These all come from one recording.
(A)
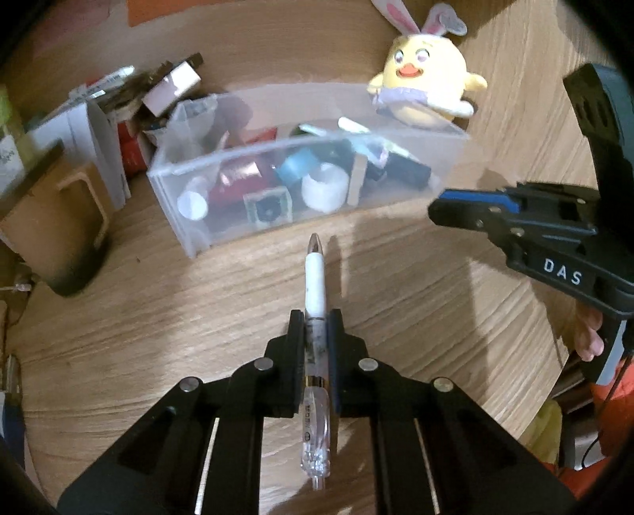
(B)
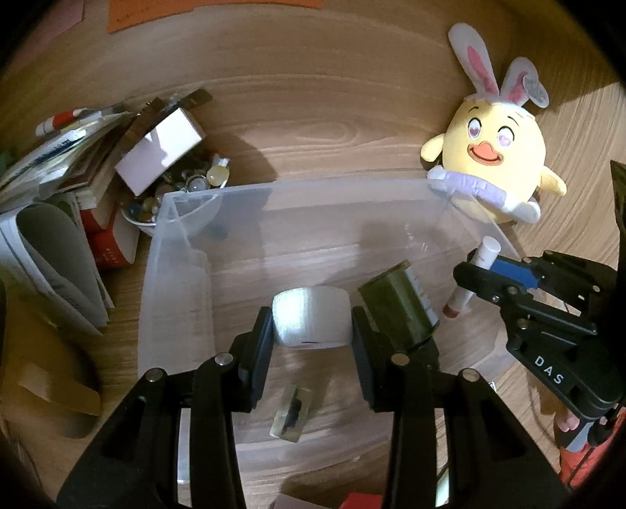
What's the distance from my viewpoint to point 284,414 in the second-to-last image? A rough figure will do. 6 centimetres
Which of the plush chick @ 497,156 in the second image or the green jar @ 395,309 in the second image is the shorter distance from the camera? the green jar
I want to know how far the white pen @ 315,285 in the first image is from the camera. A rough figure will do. 13 centimetres
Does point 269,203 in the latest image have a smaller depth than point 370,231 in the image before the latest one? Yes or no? yes
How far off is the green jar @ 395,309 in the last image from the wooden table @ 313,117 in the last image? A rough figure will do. 22 centimetres
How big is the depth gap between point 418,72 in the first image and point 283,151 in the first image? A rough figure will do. 13 centimetres
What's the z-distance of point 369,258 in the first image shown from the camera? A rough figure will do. 18 centimetres
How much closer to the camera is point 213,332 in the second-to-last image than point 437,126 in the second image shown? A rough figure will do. 16 centimetres
